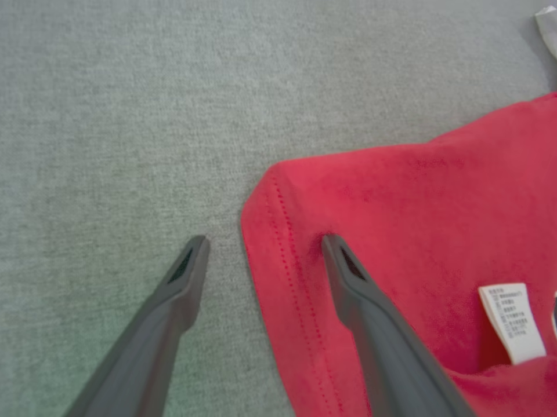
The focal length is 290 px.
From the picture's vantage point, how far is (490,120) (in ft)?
0.541

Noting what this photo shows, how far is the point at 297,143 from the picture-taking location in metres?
0.127

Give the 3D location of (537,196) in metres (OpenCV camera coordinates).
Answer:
(0.139, -0.007, 0.157)

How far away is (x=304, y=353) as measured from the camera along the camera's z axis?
0.331 ft

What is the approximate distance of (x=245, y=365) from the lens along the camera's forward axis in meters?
0.096

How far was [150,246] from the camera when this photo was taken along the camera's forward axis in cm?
9.7

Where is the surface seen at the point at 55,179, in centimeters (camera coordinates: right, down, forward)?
(-7.9, -1.0, 9.4)

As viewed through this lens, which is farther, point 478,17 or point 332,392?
point 478,17

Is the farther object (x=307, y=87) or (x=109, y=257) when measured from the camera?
(x=307, y=87)

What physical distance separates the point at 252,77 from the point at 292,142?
38 millimetres

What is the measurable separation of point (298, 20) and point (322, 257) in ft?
0.434

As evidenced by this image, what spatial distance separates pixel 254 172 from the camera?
4.56 inches

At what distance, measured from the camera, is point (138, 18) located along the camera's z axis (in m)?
0.127

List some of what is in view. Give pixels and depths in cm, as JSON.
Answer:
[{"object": "red garment", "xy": [439, 201], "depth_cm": 13.6}]

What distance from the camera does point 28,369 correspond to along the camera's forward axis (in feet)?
0.256

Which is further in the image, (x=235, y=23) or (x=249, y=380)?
(x=235, y=23)

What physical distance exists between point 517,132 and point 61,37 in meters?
0.240
